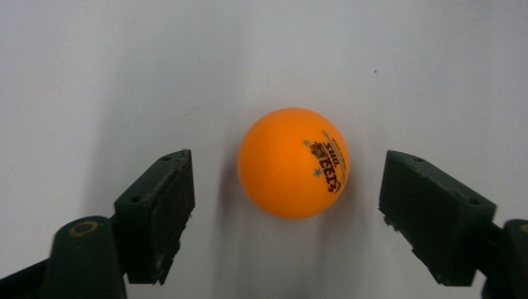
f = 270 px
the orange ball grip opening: 0.037 metres
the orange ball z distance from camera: 0.082 metres
